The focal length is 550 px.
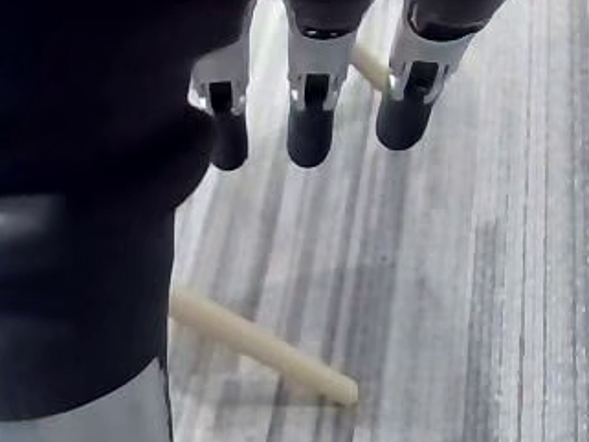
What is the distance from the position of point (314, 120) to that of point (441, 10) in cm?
6.2

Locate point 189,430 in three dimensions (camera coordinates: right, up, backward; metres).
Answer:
(-0.117, -0.237, -0.602)

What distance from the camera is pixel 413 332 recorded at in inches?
18.56

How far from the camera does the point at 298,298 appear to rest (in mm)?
584

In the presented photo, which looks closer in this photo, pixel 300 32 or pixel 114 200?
pixel 114 200

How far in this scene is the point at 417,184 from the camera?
548 mm

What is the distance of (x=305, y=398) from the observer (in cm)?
51.2

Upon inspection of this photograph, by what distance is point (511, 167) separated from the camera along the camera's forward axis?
48.7cm

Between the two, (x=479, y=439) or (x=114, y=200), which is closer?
(x=114, y=200)

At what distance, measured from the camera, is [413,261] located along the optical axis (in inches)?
19.91

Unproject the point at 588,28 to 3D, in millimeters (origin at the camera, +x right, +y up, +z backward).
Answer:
(242, 159, -504)

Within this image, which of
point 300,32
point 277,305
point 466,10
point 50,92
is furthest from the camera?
point 277,305

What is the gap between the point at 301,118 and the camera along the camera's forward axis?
17.2cm

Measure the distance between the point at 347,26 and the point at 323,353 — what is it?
1.381 ft

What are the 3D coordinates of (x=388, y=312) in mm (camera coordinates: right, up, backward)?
(82, -82, -498)

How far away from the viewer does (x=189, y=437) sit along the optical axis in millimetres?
596

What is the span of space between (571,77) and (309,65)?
406mm

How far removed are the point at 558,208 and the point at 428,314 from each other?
12.6 cm

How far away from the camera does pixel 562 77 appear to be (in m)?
0.50

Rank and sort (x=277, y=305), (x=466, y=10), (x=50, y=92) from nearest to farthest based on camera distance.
(x=50, y=92)
(x=466, y=10)
(x=277, y=305)

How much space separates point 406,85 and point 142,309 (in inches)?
5.06

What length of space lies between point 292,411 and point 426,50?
17.04 inches

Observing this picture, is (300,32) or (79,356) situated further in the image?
(300,32)
